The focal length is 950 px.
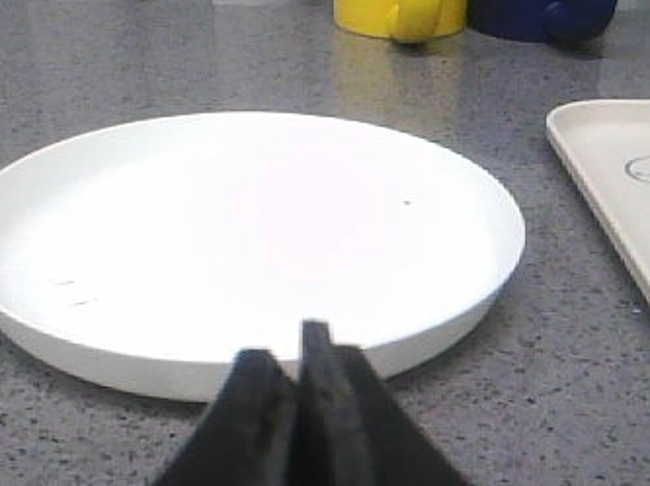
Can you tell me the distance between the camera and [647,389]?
0.264m

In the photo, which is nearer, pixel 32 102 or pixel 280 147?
pixel 280 147

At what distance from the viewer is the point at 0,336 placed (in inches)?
11.15

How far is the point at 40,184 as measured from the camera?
0.351 metres

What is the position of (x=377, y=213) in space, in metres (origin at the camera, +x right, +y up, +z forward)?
(0.020, 0.011, 0.362)

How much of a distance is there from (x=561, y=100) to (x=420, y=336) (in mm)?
268

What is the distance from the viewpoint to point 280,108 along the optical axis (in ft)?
1.558

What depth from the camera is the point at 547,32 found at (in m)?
0.576

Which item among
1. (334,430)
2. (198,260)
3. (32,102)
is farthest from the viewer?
(32,102)

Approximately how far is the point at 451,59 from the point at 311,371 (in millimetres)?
458

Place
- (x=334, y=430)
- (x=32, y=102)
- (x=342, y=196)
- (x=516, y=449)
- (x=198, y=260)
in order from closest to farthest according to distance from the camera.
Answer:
(x=334, y=430) → (x=516, y=449) → (x=198, y=260) → (x=342, y=196) → (x=32, y=102)

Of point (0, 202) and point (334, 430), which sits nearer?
point (334, 430)

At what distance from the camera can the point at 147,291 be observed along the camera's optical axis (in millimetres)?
306

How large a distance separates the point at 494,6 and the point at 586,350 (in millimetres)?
354

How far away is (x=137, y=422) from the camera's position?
248 millimetres

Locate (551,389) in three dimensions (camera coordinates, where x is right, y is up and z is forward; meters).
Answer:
(0.061, -0.039, 0.264)

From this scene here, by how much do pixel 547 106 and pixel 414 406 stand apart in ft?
0.852

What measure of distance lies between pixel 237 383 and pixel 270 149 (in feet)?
0.964

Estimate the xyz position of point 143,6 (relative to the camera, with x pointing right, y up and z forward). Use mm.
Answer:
(-127, 165, 657)

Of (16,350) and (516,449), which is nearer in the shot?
(516,449)

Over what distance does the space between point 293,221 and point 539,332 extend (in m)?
0.106

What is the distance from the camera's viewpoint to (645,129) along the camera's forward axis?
1.434 ft

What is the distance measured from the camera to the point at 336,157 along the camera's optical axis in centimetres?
39.2
